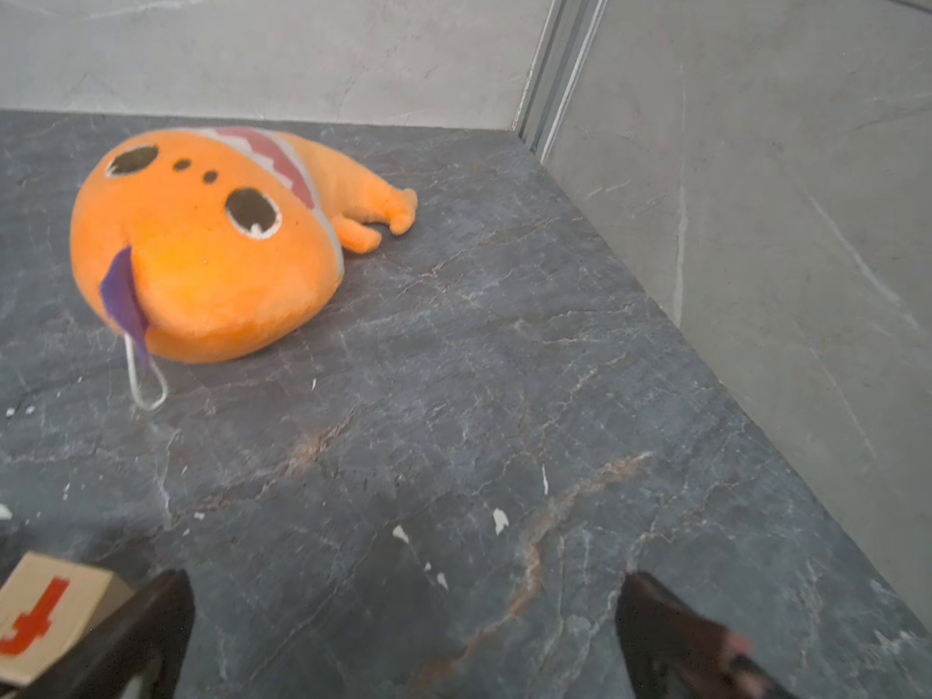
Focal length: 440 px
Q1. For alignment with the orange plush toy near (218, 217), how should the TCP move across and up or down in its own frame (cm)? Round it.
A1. left by 8 centimeters / up by 5 centimeters

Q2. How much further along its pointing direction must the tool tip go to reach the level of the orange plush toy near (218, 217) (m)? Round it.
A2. about 0.11 meters

